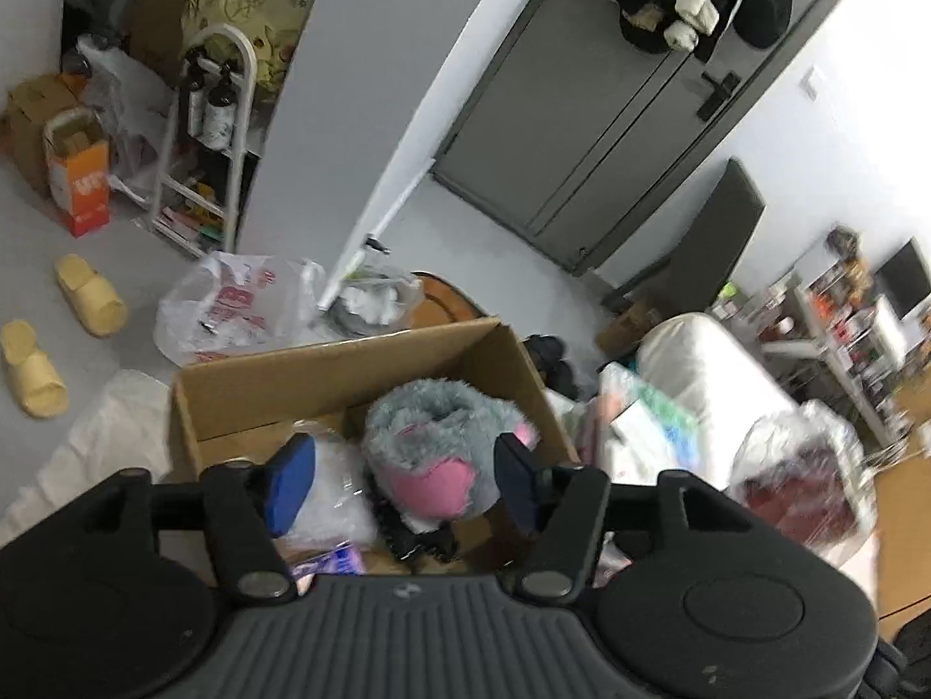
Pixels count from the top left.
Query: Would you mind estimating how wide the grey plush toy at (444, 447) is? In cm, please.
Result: Around 8.3 cm
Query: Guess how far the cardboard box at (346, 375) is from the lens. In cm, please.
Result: Around 27.0 cm
